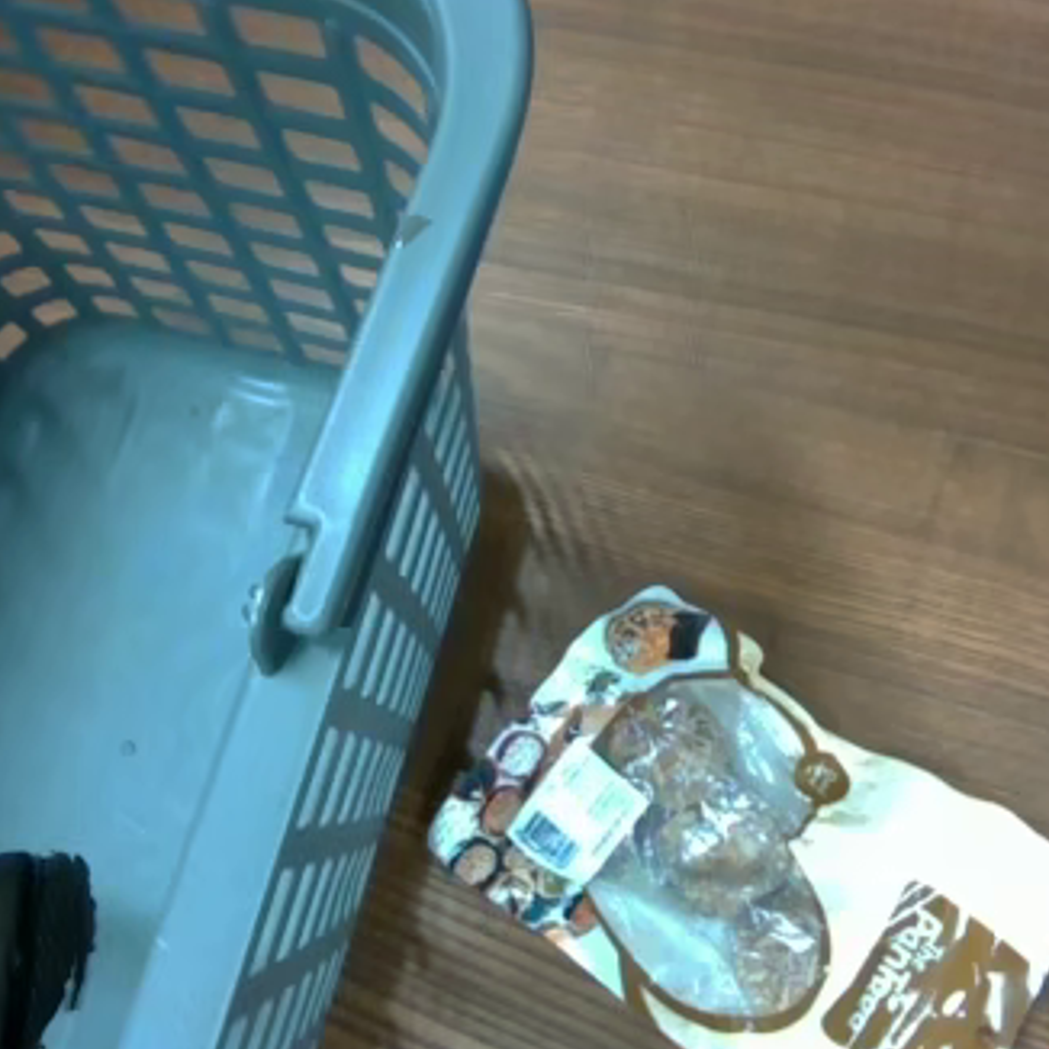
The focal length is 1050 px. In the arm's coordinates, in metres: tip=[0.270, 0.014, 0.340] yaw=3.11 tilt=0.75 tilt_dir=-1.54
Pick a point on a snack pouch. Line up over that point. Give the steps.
Snack pouch: at (822, 909)
Going straight down, the gripper lands at: (628, 867)
Error right in the picture ~ 0.075 m
Error up in the picture ~ -0.016 m
Picture right, in the arm's axes = (cos(yaw), sin(yaw)) = (cos(3.11), sin(3.11)) = (-1.000, 0.032)
Picture up, in the arm's axes = (-sin(yaw), cos(yaw)) = (-0.032, -1.000)
Move = error right * picture right + error up * picture up = 0.075 * (-1.000, 0.032) + (-0.016) * (-0.032, -1.000) = (-0.074, 0.018) m
New position = tip + move = (0.270, 0.014) + (-0.074, 0.018) = (0.196, 0.032) m
Distance to move = sqrt((-0.074)**2 + 0.018**2) = 0.076 m
Already lined up (within 0.02 m)? 0.076 >= 0.02, so no
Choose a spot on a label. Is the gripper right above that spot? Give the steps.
Label: at (577, 815)
Going straight down, the gripper lands at: (628, 867)
Error right in the picture ~ -0.021 m
Error up in the picture ~ 0.019 m
Picture right, in the arm's axes = (cos(yaw), sin(yaw)) = (cos(3.11), sin(3.11)) = (-1.000, 0.032)
Picture up, in the arm's axes = (-sin(yaw), cos(yaw)) = (-0.032, -1.000)
Move = error right * picture right + error up * picture up = -0.021 * (-1.000, 0.032) + 0.019 * (-0.032, -1.000) = (0.020, -0.020) m
New position = tip + move = (0.270, 0.014) + (0.020, -0.020) = (0.290, -0.006) m
Distance to move = sqrt(0.020**2 + (-0.020)**2) = 0.028 m
Lined up (within 0.02 m)? 0.028 >= 0.02, so no
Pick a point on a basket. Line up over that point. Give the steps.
Basket: at (20, 230)
Going straight down, the gripper lands at: (628, 867)
Error right in the picture ~ -0.240 m
Error up in the picture ~ 0.242 m
Picture right, in the arm's axes = (cos(yaw), sin(yaw)) = (cos(3.11), sin(3.11)) = (-1.000, 0.032)
Picture up, in the arm's axes = (-sin(yaw), cos(yaw)) = (-0.032, -1.000)
Move = error right * picture right + error up * picture up = -0.240 * (-1.000, 0.032) + 0.242 * (-0.032, -1.000) = (0.232, -0.250) m
New position = tip + move = (0.270, 0.014) + (0.232, -0.250) = (0.502, -0.236) m
Distance to move = sqrt(0.232**2 + (-0.250)**2) = 0.341 m
Already lined up (within 0.02 m)? 0.341 >= 0.02, so no
